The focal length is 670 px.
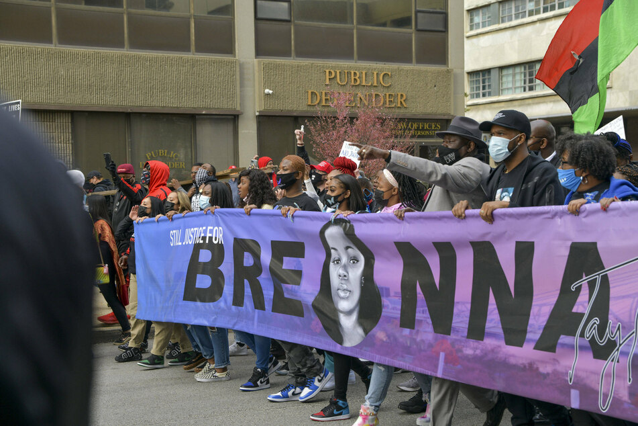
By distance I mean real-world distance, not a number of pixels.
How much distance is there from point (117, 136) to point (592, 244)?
18156 mm

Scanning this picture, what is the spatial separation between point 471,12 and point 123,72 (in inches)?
834

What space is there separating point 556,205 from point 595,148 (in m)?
0.54

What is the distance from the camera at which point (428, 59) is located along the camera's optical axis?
80.3ft

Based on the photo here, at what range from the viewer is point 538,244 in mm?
4035

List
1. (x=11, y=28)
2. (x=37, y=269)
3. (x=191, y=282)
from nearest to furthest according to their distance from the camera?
(x=37, y=269) < (x=191, y=282) < (x=11, y=28)

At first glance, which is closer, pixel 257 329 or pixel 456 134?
pixel 456 134

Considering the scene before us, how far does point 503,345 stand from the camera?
13.7 feet

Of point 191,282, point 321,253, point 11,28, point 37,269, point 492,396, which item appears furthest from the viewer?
point 11,28

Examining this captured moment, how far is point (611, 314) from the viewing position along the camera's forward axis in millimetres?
3639

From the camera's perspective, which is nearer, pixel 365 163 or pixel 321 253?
pixel 321 253

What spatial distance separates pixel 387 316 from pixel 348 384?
6.55 feet

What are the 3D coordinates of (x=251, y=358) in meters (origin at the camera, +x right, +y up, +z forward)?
(-0.81, -1.76, 8.16)

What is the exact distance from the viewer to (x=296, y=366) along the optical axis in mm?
6242

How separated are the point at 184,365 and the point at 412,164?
14.5ft

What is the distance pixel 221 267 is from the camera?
269 inches

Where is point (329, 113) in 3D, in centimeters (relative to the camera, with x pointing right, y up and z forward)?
(34, 341, 2303)

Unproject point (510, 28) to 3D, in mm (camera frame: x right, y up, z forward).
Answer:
(9356, 8980, 32781)

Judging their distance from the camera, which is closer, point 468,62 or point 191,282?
point 191,282

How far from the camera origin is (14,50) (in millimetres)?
18438

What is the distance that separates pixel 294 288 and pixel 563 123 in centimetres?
2969

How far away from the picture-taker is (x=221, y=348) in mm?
6973

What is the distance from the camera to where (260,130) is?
22.1 metres
